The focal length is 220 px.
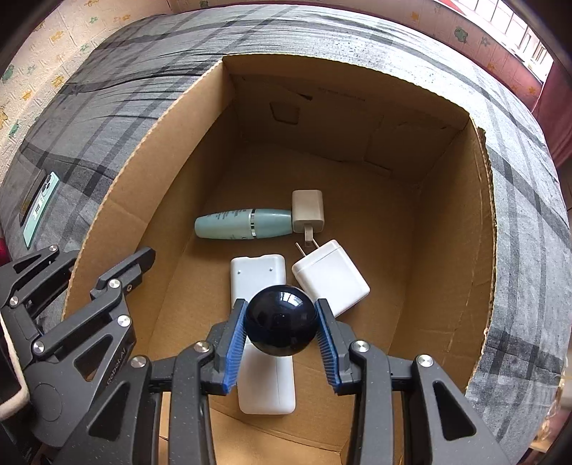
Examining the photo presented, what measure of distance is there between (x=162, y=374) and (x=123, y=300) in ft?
0.205

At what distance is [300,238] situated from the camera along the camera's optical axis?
196 millimetres

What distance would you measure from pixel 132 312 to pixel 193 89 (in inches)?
7.31

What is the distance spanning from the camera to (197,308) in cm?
18.6

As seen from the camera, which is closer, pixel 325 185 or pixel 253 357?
pixel 253 357

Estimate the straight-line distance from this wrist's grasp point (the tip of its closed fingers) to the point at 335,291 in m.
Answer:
0.045

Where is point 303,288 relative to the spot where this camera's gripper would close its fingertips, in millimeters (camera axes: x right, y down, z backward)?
(15, -7, -32)

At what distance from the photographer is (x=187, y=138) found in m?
0.141

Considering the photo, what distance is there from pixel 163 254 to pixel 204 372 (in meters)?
0.139

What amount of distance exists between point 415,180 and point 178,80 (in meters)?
0.442

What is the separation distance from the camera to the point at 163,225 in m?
0.162

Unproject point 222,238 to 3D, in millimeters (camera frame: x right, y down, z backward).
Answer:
(-53, -8, -190)

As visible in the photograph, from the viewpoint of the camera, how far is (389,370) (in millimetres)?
61

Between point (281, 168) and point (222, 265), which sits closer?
point (222, 265)

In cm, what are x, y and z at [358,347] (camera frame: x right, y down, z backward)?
(2.9, 3.8, -7.5)

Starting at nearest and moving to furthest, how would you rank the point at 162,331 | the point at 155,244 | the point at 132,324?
the point at 132,324
the point at 155,244
the point at 162,331

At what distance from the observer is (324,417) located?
0.150 meters

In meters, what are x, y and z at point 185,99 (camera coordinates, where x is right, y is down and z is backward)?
(-0.071, -0.109, -0.124)

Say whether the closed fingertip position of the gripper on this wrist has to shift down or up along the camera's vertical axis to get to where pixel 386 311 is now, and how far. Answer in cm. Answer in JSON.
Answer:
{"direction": "down", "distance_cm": 1.9}

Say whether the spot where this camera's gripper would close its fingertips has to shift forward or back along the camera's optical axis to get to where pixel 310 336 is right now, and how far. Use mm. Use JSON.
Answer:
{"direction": "back", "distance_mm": 29}

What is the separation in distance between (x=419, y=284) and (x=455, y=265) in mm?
50

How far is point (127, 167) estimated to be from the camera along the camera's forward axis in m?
0.106

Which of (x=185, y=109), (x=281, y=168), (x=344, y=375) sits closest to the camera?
(x=344, y=375)

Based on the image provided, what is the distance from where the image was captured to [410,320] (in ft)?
0.487

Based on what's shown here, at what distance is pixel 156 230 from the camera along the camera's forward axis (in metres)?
0.156

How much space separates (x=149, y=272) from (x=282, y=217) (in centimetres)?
12.2

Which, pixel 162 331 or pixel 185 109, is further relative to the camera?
pixel 162 331
